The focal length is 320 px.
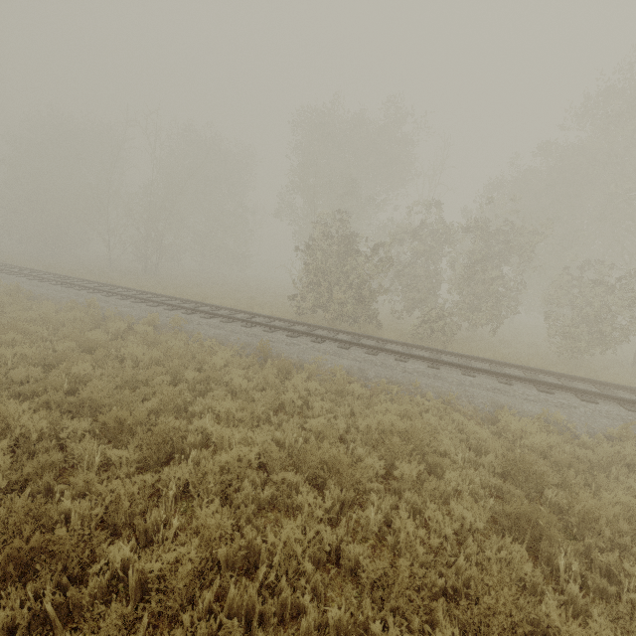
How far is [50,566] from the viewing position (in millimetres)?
3125

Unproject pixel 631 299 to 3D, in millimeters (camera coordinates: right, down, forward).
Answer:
(11870, -696, 12039)

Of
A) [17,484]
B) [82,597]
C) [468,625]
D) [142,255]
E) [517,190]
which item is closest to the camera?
[82,597]

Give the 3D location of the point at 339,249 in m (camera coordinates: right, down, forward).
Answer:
(1.06, -3.36, 15.71)

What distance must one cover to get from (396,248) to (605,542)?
25244mm

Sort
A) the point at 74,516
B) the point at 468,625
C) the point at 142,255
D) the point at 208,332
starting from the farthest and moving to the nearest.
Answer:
the point at 142,255
the point at 208,332
the point at 74,516
the point at 468,625

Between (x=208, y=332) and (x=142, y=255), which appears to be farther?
(x=142, y=255)

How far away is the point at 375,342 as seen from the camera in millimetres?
12438

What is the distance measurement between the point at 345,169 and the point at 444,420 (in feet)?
75.9

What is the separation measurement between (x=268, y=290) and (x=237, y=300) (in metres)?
8.13

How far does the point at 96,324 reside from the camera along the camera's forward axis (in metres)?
11.5

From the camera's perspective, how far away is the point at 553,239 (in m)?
19.7

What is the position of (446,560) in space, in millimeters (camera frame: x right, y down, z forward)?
(1528, 2885, 3775)

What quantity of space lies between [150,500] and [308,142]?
93.5 feet

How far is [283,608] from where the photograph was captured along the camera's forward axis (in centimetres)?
315

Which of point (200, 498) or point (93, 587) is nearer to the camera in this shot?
point (93, 587)

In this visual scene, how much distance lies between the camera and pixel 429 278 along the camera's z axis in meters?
17.6

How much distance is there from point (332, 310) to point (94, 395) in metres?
10.7

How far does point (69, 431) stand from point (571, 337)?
56.2 feet

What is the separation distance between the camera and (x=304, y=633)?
2.94 m
